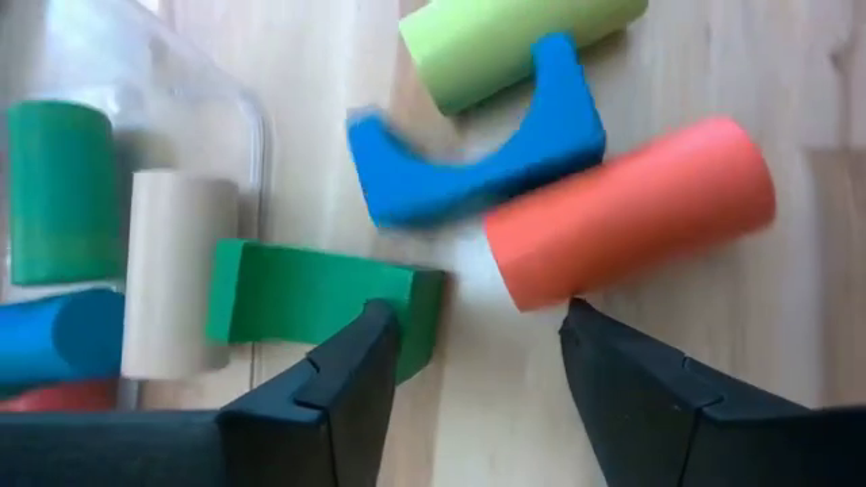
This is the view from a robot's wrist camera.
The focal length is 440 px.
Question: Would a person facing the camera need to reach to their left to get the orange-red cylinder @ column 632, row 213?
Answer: yes

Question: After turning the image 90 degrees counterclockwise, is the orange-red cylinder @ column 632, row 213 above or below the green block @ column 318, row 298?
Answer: above

